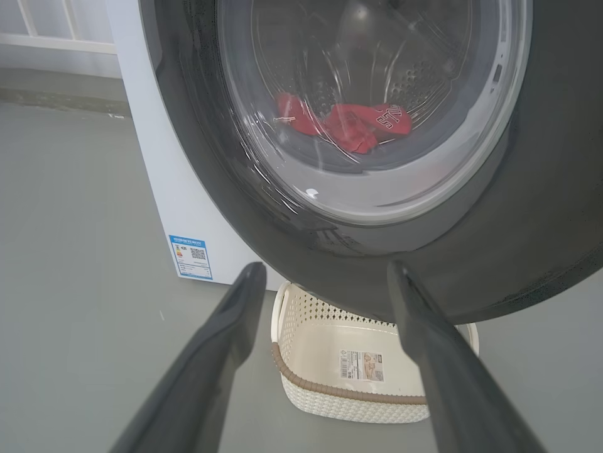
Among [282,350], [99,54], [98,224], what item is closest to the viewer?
[282,350]

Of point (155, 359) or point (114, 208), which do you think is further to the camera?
point (114, 208)

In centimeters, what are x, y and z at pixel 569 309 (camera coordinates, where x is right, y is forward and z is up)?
(62.6, 65.7, -19.7)

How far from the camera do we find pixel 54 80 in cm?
116.9

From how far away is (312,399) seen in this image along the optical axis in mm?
397

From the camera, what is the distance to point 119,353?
1.801 ft

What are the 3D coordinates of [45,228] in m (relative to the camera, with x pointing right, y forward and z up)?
(-0.620, 0.771, -0.004)

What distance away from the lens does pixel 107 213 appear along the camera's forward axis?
0.819m

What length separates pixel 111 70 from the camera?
116.4 centimetres

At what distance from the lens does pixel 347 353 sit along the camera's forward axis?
555 millimetres

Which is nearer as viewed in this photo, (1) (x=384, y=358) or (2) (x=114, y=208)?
(1) (x=384, y=358)

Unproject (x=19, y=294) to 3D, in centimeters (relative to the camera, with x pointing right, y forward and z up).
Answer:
(-56.1, 63.2, -13.4)

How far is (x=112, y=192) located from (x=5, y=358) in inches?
18.61

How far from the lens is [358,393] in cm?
36.3

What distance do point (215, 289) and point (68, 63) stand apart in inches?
45.16

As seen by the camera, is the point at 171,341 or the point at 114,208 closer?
the point at 171,341

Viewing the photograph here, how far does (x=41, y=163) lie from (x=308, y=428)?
1.082 metres

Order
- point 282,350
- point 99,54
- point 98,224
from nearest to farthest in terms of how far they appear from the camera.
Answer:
point 282,350 < point 98,224 < point 99,54

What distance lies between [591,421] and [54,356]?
931 millimetres

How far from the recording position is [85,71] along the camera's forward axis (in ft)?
3.885

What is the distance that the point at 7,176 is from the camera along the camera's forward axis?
3.023 ft

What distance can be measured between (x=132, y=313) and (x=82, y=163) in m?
0.626

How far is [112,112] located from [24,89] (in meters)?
0.293
